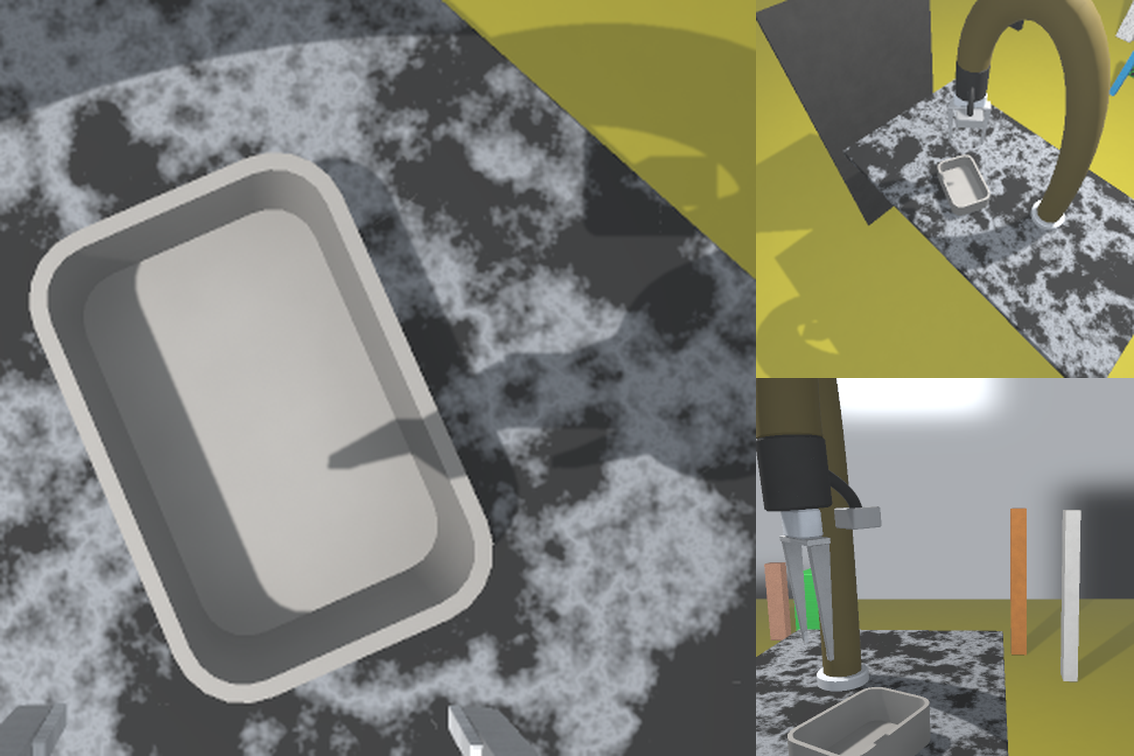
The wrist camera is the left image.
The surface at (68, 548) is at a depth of 10.3 in.
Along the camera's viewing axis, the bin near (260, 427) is 10.7 in out.
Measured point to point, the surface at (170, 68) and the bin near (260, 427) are 5.9 in apart.
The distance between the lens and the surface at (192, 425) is 10.6 in.
